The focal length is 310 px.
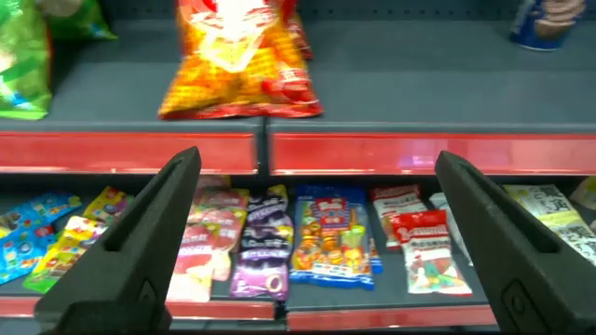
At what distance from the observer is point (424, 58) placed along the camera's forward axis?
39.2cm

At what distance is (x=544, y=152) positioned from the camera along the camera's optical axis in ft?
0.935

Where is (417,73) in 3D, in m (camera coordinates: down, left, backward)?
(-0.118, -0.144, -0.363)

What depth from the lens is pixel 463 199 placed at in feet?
0.347

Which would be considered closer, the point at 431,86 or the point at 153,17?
the point at 431,86

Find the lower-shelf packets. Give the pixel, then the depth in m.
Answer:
[325, 232], 0.631 m

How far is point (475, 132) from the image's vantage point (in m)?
0.283

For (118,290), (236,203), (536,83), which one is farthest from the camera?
(236,203)

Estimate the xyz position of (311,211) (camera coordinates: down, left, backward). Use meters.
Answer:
(0.084, -0.033, -0.660)

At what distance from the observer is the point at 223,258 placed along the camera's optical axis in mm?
604

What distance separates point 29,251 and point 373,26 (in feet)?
2.578

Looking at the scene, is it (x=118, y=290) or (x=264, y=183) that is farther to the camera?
(x=264, y=183)

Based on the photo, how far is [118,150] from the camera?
294 mm

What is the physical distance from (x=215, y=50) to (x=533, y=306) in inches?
10.40

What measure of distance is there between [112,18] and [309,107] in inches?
15.89

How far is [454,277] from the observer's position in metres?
0.587

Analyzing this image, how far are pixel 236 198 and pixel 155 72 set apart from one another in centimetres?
37.9

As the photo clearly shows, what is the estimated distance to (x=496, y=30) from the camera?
0.460 m
